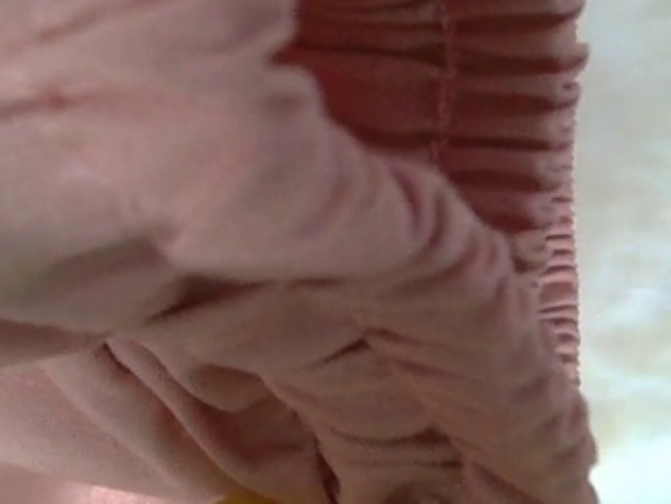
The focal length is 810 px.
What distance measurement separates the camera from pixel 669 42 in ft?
0.73

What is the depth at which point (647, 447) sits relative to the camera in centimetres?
24.8

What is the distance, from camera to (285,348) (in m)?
0.06

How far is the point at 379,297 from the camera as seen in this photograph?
5.8 cm

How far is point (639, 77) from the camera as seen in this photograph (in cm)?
22.4

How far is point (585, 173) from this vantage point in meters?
0.23

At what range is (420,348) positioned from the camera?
0.06 metres
